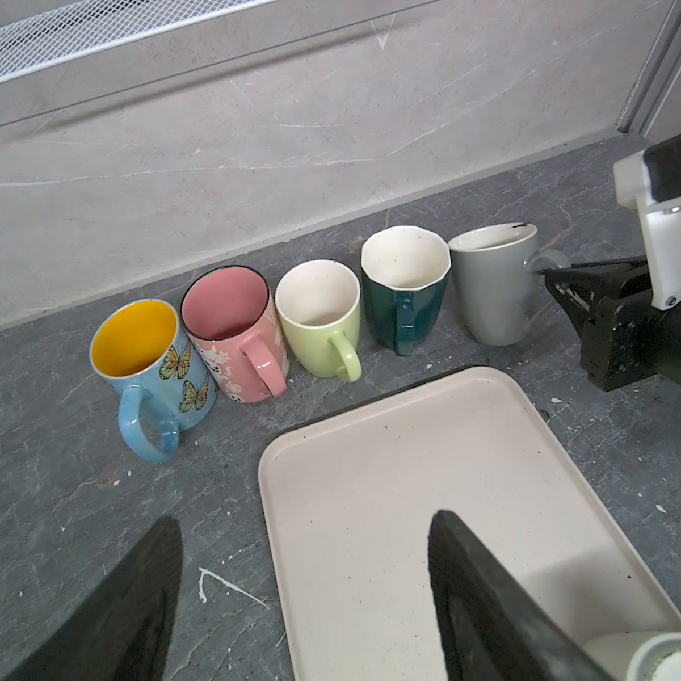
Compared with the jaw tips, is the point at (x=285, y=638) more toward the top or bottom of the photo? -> Bottom.
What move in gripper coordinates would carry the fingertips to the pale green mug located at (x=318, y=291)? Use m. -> right 0.015, then down 0.065, then forward 0.315
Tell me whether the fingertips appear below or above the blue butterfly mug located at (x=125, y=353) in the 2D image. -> Below.
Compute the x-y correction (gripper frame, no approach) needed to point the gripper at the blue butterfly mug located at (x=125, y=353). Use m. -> left 0.180, then down 0.109
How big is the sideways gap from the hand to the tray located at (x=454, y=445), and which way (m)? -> right 0.143
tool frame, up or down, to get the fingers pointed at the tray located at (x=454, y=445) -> down
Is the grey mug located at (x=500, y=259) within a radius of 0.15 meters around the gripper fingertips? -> No.
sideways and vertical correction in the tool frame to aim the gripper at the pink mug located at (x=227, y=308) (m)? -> left 0.080, then down 0.077
